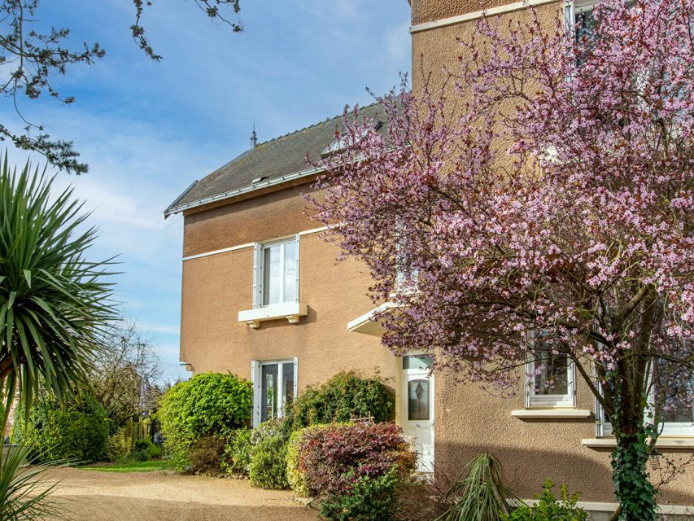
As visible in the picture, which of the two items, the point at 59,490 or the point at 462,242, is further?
the point at 59,490

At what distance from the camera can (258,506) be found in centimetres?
1216

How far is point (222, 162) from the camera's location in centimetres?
2295

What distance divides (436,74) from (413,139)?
3.95 metres

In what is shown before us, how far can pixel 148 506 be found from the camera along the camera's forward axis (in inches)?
450

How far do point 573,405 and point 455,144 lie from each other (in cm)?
422

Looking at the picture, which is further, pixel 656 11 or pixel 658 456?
pixel 658 456

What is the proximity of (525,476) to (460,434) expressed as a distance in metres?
1.10

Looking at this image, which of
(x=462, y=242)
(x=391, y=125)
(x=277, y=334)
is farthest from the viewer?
(x=277, y=334)

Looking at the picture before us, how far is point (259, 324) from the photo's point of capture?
1804 cm

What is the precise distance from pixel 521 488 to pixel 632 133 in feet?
17.8

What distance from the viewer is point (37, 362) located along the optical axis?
28.9ft

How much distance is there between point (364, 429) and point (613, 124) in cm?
610

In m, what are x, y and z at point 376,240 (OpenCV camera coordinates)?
(0.31, -0.21, 8.01)

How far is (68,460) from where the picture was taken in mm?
17700

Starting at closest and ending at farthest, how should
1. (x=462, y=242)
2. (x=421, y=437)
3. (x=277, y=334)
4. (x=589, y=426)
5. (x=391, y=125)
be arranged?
1. (x=462, y=242)
2. (x=391, y=125)
3. (x=589, y=426)
4. (x=421, y=437)
5. (x=277, y=334)

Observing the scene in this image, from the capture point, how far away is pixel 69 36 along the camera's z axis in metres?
8.51

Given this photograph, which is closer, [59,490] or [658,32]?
[658,32]

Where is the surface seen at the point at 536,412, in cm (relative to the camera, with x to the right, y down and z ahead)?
(265, 212, 1053)

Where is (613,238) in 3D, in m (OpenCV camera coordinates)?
(2.42, -0.20, 6.87)

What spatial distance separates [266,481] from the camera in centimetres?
1455

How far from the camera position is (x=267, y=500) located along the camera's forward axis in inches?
509

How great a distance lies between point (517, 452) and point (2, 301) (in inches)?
278
